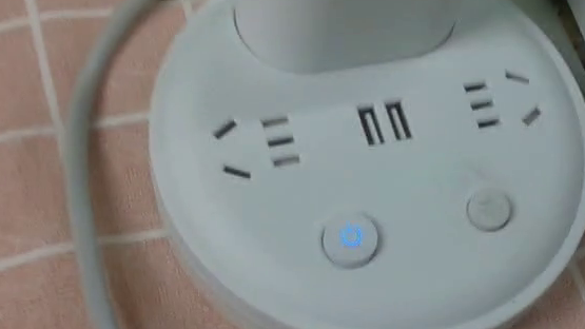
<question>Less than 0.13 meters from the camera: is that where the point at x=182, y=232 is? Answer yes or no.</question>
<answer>No</answer>
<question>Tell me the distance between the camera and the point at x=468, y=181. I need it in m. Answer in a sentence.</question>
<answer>From where the picture was taken, the point at x=468, y=181 is about 0.276 meters away.</answer>
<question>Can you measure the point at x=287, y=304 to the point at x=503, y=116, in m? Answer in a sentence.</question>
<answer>distance from the point at x=287, y=304 to the point at x=503, y=116 is roughly 0.089 meters</answer>
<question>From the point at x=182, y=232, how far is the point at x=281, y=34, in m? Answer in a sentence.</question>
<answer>A string stretched from the point at x=182, y=232 to the point at x=281, y=34 would measure 0.062 meters.</answer>
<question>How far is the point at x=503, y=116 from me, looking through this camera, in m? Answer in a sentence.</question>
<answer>In camera coordinates, the point at x=503, y=116 has a depth of 0.288 meters.</answer>
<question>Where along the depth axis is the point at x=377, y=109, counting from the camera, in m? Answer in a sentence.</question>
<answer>The camera is separated from the point at x=377, y=109 by 0.285 meters.</answer>
